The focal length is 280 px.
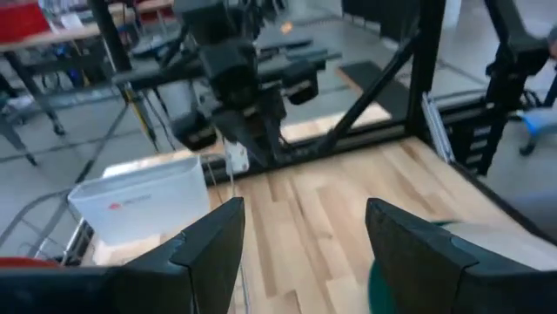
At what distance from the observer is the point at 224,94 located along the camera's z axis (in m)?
0.318

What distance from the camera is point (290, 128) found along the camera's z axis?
0.750 metres

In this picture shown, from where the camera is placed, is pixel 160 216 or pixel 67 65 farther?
pixel 67 65

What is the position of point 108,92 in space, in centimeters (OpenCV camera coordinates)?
(-180.3, -69.6, 292.0)

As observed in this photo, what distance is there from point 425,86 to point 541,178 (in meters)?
1.572

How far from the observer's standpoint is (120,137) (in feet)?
9.128

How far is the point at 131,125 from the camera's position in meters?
2.974

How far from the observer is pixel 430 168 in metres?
0.567

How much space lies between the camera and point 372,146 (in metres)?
0.652

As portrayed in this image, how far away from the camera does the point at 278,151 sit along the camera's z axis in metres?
0.333

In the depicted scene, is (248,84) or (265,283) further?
(265,283)

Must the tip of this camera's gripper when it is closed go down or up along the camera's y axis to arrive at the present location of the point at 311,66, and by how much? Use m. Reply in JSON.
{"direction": "up", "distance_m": 0.129}

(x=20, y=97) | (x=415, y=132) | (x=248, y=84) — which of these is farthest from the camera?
(x=20, y=97)

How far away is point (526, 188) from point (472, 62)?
77.99 inches

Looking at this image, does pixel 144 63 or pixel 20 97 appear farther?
pixel 20 97

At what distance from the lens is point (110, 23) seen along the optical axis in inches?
34.24

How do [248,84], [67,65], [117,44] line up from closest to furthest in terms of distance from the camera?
1. [248,84]
2. [117,44]
3. [67,65]

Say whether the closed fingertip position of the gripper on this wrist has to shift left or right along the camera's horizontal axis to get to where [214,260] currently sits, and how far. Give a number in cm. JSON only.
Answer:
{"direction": "left", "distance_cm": 2.7}

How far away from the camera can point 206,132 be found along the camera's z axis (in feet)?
1.161

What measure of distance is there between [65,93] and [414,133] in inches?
137.05

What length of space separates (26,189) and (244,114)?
2.783 m

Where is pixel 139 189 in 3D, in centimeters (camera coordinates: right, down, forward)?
(-20.3, 4.3, 40.3)

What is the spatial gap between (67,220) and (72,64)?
1.704 meters

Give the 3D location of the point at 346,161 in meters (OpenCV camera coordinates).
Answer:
(0.145, 0.005, 0.622)

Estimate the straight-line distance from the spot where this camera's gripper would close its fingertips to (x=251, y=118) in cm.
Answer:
25.6

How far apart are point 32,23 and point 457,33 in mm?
4551

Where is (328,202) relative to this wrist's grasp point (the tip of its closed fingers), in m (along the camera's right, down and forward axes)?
(0.080, 0.062, 0.423)
